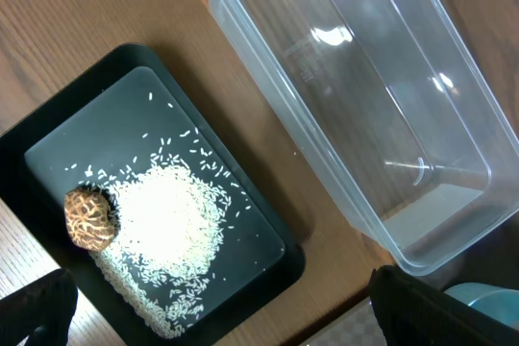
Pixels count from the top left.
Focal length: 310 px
how far left or right do the fingers have to go to be in line with the black tray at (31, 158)
[inches] Answer in JSON. Positive means right.
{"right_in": -7.7}
How far in front of the end effector tip, along its axis, is the black tray in inches? Answer in JSON.
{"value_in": 8.5}
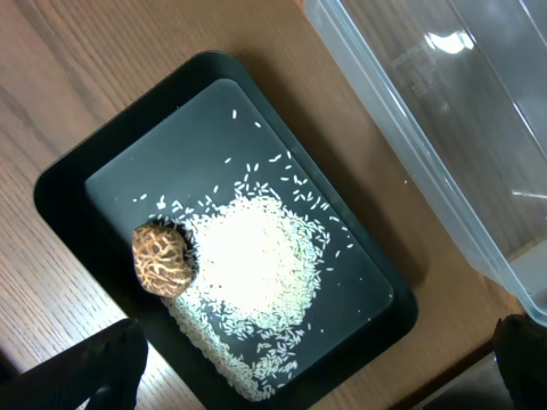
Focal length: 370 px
how far left or right do the fingers have to go to be in line with the black tray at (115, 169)
[inches] Answer in JSON. Use signs: + is right.
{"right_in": -6.9}
How far in front of the end effector tip, along its axis, is the black tray in inches? Answer in JSON.
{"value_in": 8.8}
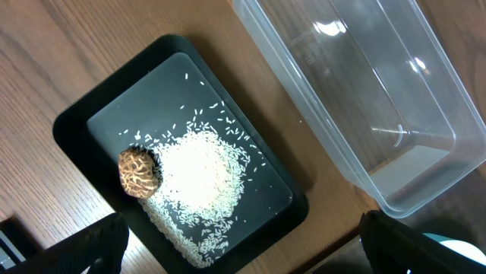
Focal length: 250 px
how far left or right do the fingers have to go to be in line with the black tray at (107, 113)
[inches] Answer in JSON. Positive means right.
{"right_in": -6.9}
How far in front of the end effector tip, along its axis, is the black tray in inches? Answer in JSON.
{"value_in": 8.8}
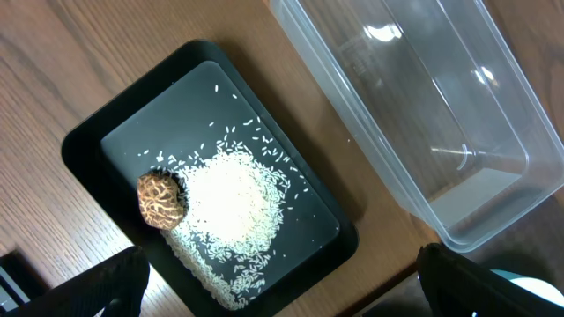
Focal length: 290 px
how far left or right do the fingers have to go to be in line with the black tray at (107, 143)
[inches] Answer in JSON. Use signs: + is right.
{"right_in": -7.7}
How far in front of the end effector tip, along its axis, is the black tray in inches? Answer in JSON.
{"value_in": 8.5}
